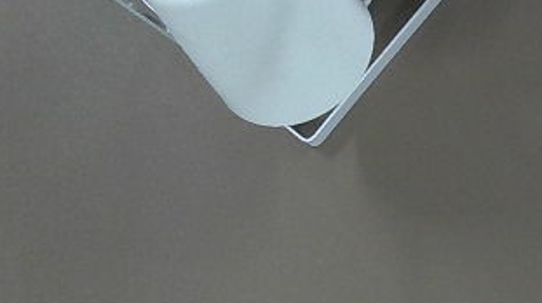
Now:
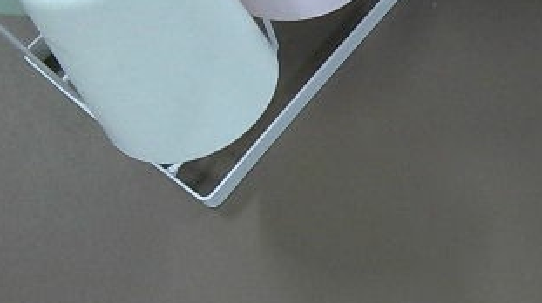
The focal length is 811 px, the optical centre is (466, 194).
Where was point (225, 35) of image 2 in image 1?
[325, 16]
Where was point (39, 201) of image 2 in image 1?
[160, 134]
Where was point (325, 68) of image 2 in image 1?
[418, 14]
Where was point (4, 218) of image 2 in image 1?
[130, 149]
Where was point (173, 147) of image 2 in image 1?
[277, 114]
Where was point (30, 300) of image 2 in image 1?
[156, 225]
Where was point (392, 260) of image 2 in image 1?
[478, 204]
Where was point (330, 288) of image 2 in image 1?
[420, 227]
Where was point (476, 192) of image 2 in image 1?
out of view
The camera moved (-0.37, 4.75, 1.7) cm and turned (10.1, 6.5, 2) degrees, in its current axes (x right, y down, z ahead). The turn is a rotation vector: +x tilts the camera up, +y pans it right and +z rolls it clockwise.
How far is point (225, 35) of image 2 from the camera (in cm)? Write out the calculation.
Same point in image 1: (325, 16)
Lens distortion: small
Without the rotation = (325, 16) rotated by (-10.1, -6.5, -2) degrees = (228, 166)
Parallax in y = 166 − 35 = 131 px
Pixels from centre = 166 − 194 = -28 px
Depth = (focal length × move down − pixels from centre × move ahead) ÷ parallax = (811 × 4.75 − (-28) × 1.7) ÷ 131 = (3852.25 − (-47.6)) ÷ 131 = 3899.85 ÷ 131 = 29.8 cm
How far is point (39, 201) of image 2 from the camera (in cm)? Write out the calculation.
Same point in image 1: (160, 134)
Lens distortion: small
Without the rotation = (160, 134) rotated by (-10.1, -6.5, -2) degrees = (49, 291)
Parallax in y = 291 − 201 = 90 px
Pixels from centre = 291 − 194 = 97 px
Depth = (focal length × move down − pixels from centre × move ahead) ÷ parallax = (811 × 4.75 − 97 × 1.7) ÷ 90 = (3852.25 − 164.9) ÷ 90 = 3687.35 ÷ 90 = 41.0 cm
